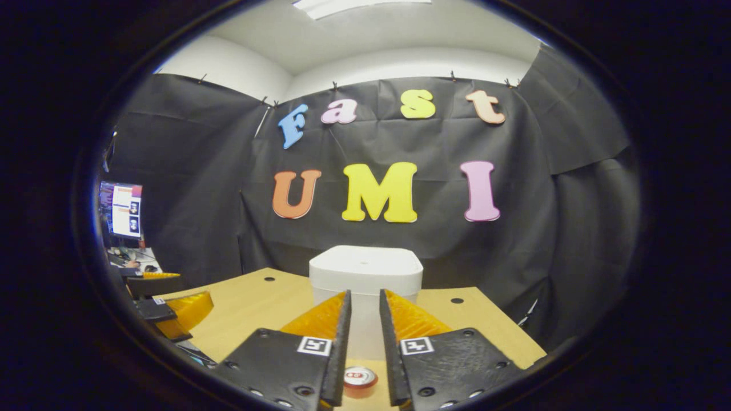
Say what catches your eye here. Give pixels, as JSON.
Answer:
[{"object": "pop can", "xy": [360, 379]}]

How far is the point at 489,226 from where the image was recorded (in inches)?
26.15

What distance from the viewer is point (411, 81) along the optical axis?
33.41 inches

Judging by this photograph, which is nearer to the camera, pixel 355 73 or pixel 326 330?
pixel 326 330

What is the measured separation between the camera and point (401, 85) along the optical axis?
0.867 metres

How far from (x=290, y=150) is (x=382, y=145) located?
569 millimetres

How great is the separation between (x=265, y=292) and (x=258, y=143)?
1094mm

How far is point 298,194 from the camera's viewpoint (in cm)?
93.8

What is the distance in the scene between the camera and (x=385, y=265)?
0.323 metres

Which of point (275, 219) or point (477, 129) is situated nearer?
point (477, 129)

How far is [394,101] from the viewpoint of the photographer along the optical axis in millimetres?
875

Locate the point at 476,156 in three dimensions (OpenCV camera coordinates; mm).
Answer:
(499, -287, 699)

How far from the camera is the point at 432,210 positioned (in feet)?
2.500

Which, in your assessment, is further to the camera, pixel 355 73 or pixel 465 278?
pixel 355 73

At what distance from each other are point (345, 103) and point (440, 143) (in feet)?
2.154

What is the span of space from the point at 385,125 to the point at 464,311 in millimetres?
1048

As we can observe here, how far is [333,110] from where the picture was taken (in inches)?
38.25

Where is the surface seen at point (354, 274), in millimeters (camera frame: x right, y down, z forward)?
(-23, 117, 282)
